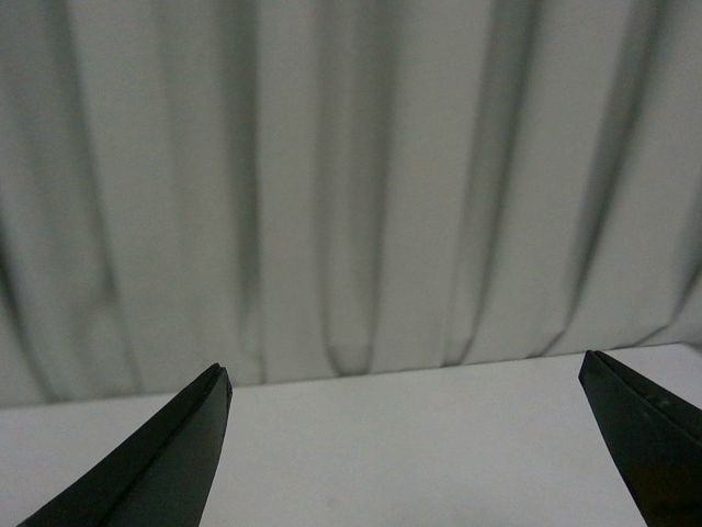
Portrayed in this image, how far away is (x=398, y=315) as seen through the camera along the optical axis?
0.496 metres

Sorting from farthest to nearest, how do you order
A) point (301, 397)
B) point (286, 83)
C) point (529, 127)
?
point (301, 397)
point (529, 127)
point (286, 83)

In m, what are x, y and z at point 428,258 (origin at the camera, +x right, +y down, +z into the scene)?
(0.080, -0.011, 0.458)

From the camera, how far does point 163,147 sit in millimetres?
366

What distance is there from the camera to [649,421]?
78 millimetres

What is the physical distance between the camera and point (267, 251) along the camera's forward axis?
1.394 feet

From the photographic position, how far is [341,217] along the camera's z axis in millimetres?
439

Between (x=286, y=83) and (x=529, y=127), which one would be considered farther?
(x=529, y=127)

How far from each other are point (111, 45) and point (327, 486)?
1.345ft

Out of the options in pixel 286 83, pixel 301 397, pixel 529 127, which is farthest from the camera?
pixel 301 397

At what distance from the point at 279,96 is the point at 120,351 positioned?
0.326 m

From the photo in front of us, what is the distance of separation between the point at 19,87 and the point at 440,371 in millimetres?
516

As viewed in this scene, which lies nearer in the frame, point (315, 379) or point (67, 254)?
point (67, 254)

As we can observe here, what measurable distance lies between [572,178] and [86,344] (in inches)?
21.09

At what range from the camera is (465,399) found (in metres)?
0.516

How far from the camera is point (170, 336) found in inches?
18.26

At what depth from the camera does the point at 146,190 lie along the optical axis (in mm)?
378

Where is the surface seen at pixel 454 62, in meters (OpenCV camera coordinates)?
(0.087, -0.175, 0.367)

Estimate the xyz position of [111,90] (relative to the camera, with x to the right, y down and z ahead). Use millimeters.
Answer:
(-187, -139, 337)

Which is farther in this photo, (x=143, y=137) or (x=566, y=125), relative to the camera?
(x=566, y=125)

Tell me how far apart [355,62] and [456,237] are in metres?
0.199

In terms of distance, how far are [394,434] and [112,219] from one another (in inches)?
13.73

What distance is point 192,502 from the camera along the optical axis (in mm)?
82
